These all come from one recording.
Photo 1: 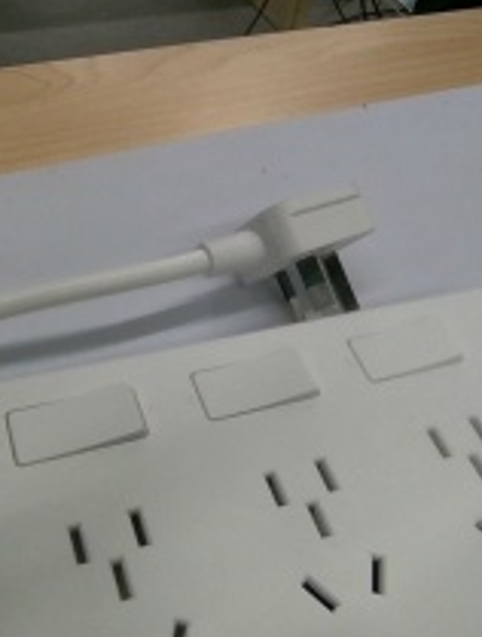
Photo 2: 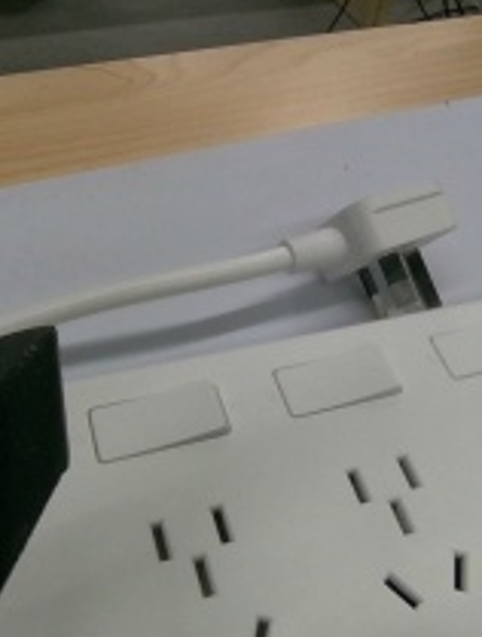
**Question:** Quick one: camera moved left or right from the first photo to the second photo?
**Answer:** left

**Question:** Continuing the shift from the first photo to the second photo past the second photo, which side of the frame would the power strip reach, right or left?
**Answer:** right

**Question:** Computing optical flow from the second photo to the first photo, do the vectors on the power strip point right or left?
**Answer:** left

